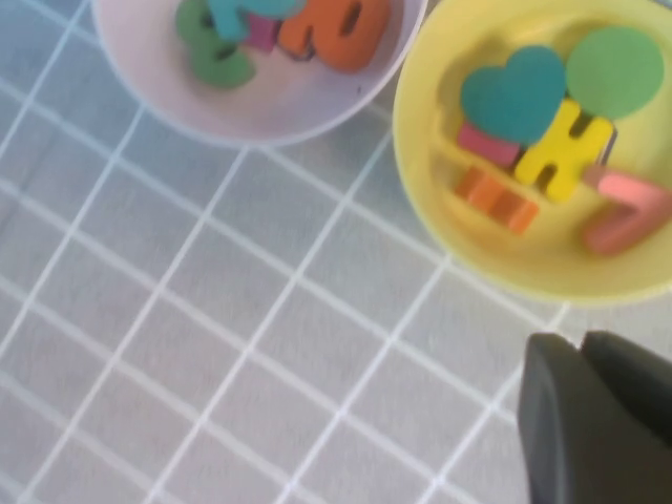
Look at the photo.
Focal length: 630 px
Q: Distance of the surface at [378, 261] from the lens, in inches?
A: 10.4 in
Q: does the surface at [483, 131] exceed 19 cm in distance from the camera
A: yes
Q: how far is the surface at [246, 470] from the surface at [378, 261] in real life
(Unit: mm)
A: 109 mm
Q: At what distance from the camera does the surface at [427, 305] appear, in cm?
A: 26.1 cm
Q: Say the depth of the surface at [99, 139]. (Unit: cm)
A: 28.4 cm
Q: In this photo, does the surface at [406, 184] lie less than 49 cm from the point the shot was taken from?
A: yes
